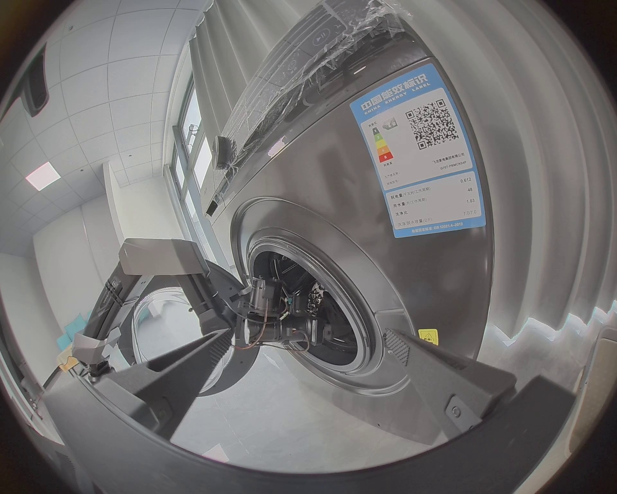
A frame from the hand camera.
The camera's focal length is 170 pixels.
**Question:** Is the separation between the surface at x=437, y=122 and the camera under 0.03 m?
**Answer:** No

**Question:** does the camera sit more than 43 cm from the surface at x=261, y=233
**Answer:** No

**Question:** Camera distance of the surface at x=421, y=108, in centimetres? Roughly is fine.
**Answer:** 7 cm

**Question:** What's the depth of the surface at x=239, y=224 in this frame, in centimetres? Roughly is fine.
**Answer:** 33 cm

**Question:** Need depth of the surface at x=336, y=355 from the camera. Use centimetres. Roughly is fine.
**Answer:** 34 cm

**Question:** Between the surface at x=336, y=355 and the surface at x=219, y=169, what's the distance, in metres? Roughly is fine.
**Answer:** 0.45 m

